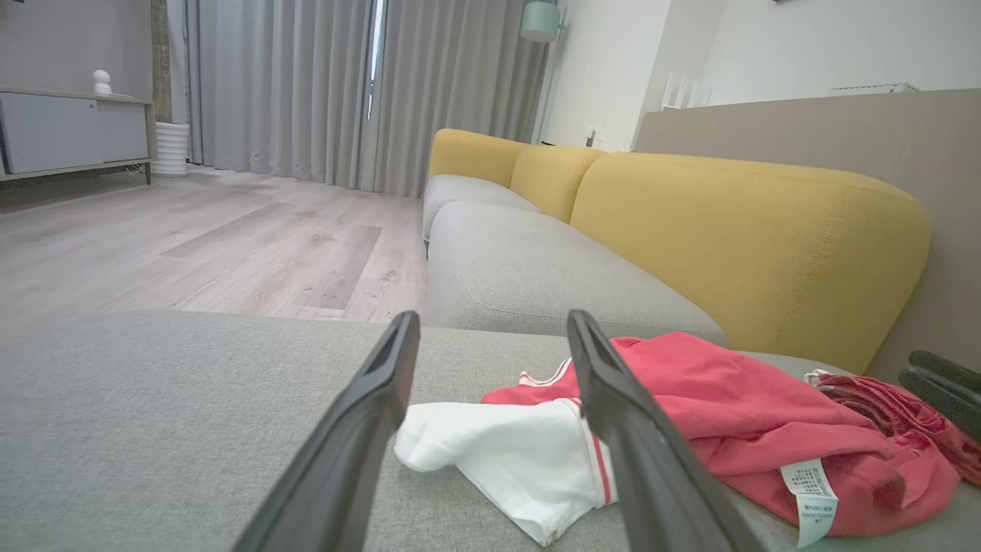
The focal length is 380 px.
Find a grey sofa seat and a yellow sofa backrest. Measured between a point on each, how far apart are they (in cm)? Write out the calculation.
Grey sofa seat: at (519, 269), depth ≈ 76.2 cm
Yellow sofa backrest: at (788, 246), depth ≈ 70.0 cm
Difference across the image ≈ 51.0 cm
Depth difference = 76.2 - 70.0 = 6.2 cm
Total distance = √(difference across the image² + depth difference²) = √(51.0² + 6.2²) = 51.4 cm
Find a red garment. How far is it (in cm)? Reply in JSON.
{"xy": [761, 424], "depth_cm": 26.1}
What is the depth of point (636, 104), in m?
1.813
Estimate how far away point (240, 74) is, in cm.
294.3
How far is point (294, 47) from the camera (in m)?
2.954
